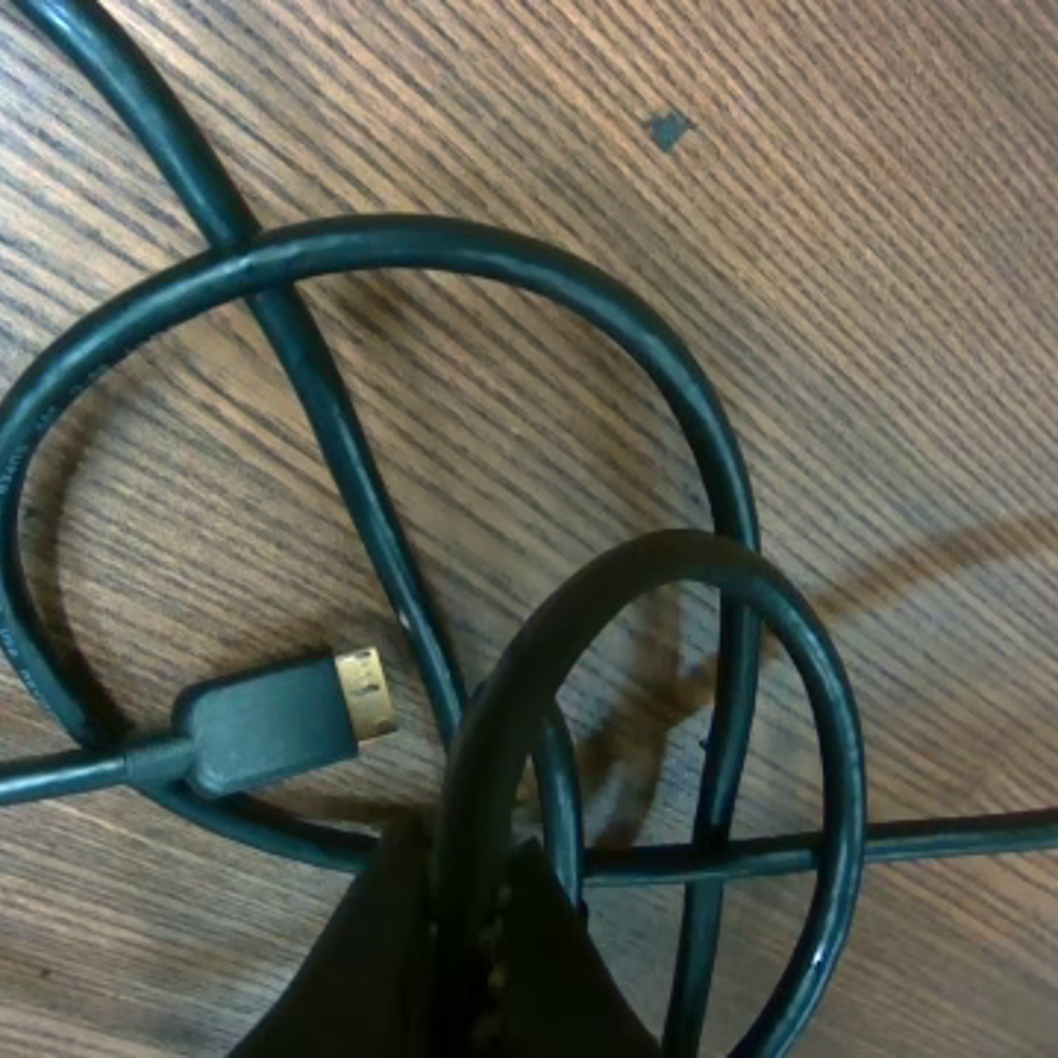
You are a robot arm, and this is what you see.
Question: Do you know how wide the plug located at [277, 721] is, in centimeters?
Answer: 1.5cm.

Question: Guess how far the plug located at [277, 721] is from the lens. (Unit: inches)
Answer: 4.9in.

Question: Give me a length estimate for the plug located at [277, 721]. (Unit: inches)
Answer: 1.0in.

